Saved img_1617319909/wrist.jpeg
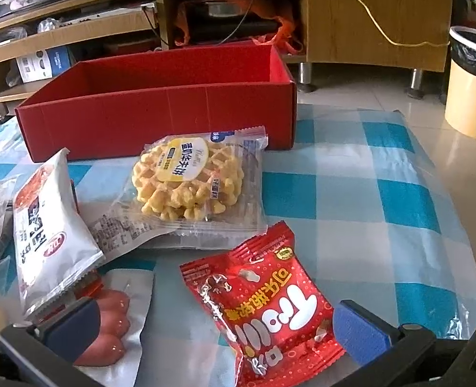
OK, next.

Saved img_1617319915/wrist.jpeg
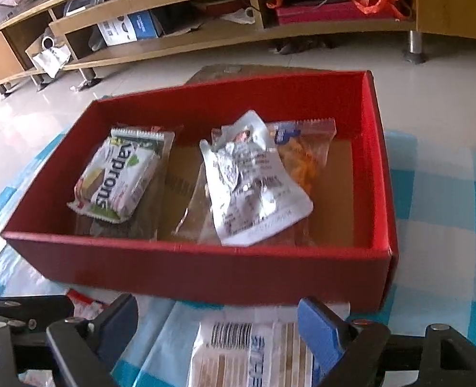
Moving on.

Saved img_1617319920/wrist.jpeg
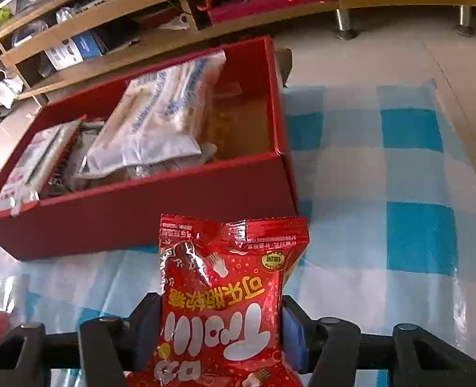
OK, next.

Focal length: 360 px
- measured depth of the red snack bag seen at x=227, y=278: 135 millimetres
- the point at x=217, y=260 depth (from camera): 139 millimetres
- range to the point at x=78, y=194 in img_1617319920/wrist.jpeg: 239 millimetres
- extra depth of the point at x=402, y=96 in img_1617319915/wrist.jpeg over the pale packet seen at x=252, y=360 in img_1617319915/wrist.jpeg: 583 millimetres
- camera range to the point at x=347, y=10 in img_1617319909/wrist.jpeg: 836 millimetres
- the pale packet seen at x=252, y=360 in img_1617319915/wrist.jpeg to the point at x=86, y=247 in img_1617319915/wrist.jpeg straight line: 126 millimetres
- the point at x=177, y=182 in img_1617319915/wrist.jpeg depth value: 332 millimetres
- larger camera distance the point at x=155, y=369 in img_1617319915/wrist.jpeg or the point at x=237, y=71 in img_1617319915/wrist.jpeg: the point at x=237, y=71 in img_1617319915/wrist.jpeg
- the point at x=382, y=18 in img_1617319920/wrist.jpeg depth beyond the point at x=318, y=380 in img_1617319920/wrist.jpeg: 906 millimetres
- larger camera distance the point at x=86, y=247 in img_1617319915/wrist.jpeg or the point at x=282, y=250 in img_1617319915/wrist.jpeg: the point at x=86, y=247 in img_1617319915/wrist.jpeg
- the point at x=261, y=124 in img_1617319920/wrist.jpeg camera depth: 342 millimetres
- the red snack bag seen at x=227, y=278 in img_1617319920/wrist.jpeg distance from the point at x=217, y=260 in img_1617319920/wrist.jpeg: 8 millimetres
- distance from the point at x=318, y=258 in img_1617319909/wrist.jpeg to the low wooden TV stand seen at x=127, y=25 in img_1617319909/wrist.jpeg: 899 millimetres
